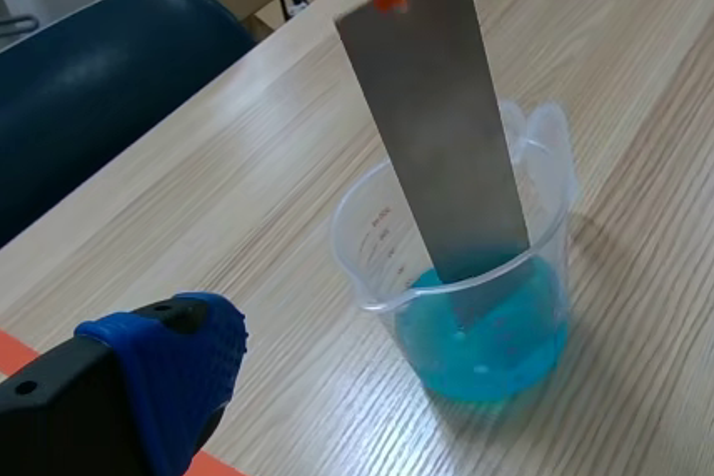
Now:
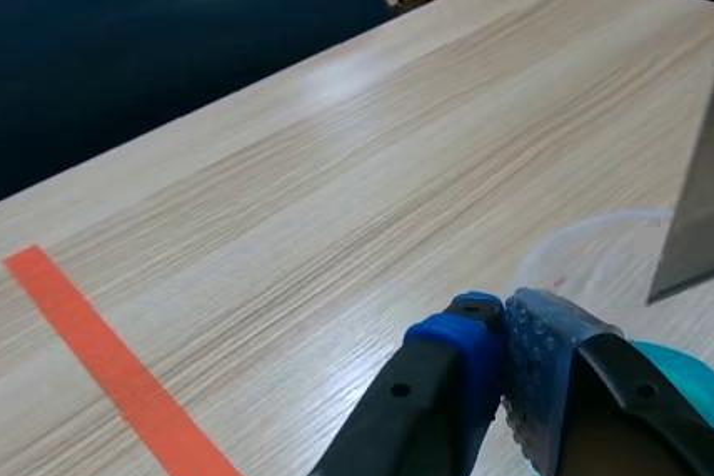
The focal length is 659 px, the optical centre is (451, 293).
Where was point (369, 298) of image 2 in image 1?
[269, 280]
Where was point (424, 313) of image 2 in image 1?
[315, 279]
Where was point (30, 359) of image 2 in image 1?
hidden
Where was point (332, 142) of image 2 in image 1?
[219, 166]
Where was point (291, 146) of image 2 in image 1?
[185, 178]
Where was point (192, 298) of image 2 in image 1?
hidden
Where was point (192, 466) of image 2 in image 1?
hidden
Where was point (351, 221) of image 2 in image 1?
[245, 225]
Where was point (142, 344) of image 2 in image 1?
hidden
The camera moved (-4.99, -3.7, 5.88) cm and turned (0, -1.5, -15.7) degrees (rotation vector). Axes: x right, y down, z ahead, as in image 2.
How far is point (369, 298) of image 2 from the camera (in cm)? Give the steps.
Match in image 1: (269, 280)
Lens distortion: small
Without the rotation = (269, 280) rotated by (0, 1.5, 15.7) degrees = (297, 234)
Parallax in x = 297 − 369 = -72 px
Pixels from centre = 297 − 451 = -154 px
Depth = (focal length × move right − pixels from centre × move ahead) / parallax = (659 × (-4.99) − (-154) × 5.88) / (-72) = (-3288.41 − (-905.52)) / (-72) = -2382.89 / (-72) = 33.1 cm
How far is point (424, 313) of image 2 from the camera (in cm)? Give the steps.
Match in image 1: (315, 279)
Lens distortion: small
Without the rotation = (315, 279) rotated by (0, 1.5, 15.7) degrees = (341, 245)
Parallax in x = 341 − 424 = -83 px
Pixels from centre = 341 − 451 = -110 px
Depth = (focal length × move right − pixels from centre × move ahead) / parallax = (659 × (-4.99) − (-110) × 5.88) / (-83) = (-3288.41 − (-646.8)) / (-83) = -2641.61 / (-83) = 31.8 cm
